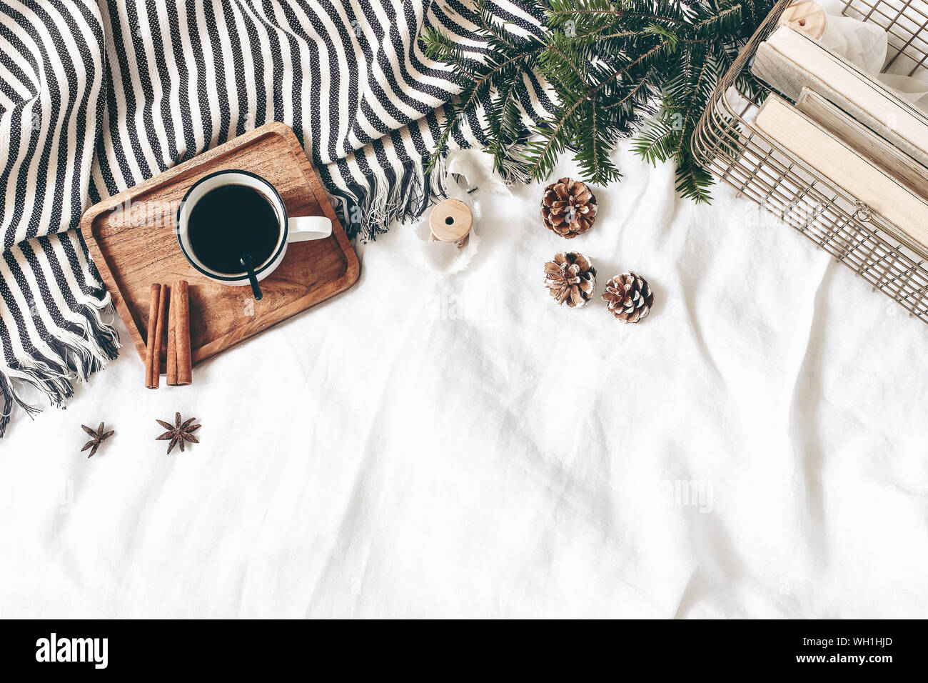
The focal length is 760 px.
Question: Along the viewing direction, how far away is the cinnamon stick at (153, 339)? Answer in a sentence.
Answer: From the viewpoint of this photo, the cinnamon stick at (153, 339) is 23.9 inches away.

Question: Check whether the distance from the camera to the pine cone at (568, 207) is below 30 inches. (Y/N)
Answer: Y

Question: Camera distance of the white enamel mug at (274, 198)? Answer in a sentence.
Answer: From the lens, the white enamel mug at (274, 198) is about 22.8 inches away.

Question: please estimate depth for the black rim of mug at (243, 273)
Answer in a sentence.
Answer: The black rim of mug at (243, 273) appears at a camera distance of 22.6 inches.

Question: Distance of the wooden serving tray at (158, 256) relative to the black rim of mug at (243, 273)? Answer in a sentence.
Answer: The black rim of mug at (243, 273) and the wooden serving tray at (158, 256) are 3.5 inches apart.

